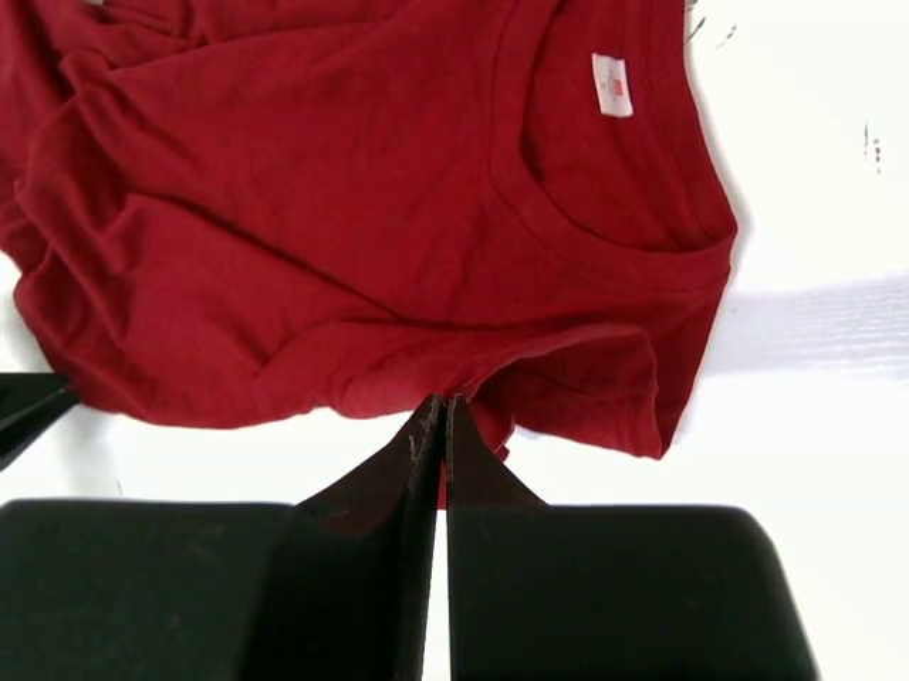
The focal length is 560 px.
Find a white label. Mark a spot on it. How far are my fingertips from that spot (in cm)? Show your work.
Where the fingertips would meet: pixel (445, 408), depth ≈ 14.9 cm
White label: pixel (611, 84), depth ≈ 26.4 cm
Forward = object depth − fingertip depth = 26.4 − 14.9 = 11.5 cm
Right of the fingertips ≈ 7.4 cm
Down from the fingertips ≈ -13.9 cm
Distance = √(forward² + right² + down²) = √(11.5² + 7.4² + (-13.9)²) = 19.5 cm
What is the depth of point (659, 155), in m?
0.261
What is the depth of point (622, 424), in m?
0.284
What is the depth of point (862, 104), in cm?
22.7
